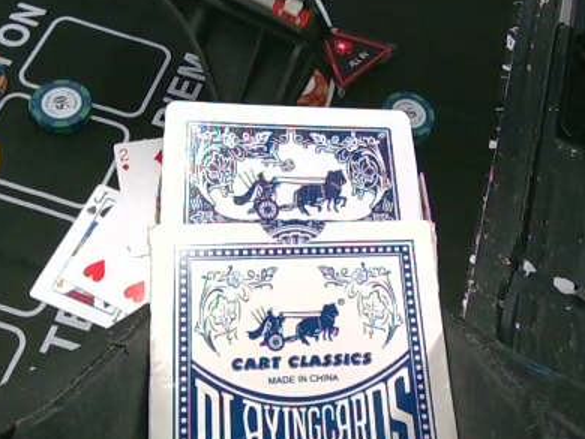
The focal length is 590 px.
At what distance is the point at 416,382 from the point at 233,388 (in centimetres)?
4.8

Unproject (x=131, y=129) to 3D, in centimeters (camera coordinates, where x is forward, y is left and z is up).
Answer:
(42.5, 11.5, 6.4)

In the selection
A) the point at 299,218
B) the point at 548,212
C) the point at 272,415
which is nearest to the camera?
the point at 272,415

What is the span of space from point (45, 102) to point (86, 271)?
128mm

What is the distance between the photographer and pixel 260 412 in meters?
0.097

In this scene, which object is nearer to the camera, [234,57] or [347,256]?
[347,256]

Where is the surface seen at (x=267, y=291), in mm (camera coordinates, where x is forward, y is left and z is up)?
(128, 5, -16)

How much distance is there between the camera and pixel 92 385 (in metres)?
0.091

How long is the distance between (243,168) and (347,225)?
0.094 feet

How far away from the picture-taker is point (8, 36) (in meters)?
0.448

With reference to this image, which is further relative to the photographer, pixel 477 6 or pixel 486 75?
pixel 477 6

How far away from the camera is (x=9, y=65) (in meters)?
0.437

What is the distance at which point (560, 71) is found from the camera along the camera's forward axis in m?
0.512

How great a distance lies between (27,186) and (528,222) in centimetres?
35.9

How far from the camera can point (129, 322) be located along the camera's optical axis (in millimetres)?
126

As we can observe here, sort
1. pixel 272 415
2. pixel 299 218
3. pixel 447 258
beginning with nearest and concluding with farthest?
pixel 272 415
pixel 299 218
pixel 447 258

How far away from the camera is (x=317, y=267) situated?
5.16 inches

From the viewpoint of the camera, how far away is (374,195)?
0.144 m

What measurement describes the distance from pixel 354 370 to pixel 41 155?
0.365 meters

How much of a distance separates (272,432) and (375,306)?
0.114 ft

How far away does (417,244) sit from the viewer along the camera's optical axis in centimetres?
13.5

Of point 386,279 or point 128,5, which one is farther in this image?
point 128,5

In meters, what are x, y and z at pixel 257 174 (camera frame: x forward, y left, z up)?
(0.143, 0.008, 0.011)
